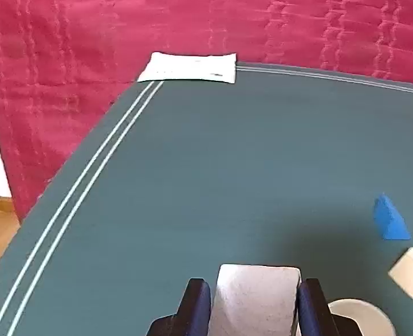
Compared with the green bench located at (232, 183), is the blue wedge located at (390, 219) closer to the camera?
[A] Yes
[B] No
A

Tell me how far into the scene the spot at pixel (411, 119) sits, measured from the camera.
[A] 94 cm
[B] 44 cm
B

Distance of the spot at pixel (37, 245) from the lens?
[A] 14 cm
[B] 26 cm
B

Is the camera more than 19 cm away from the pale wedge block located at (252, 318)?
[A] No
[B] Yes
A

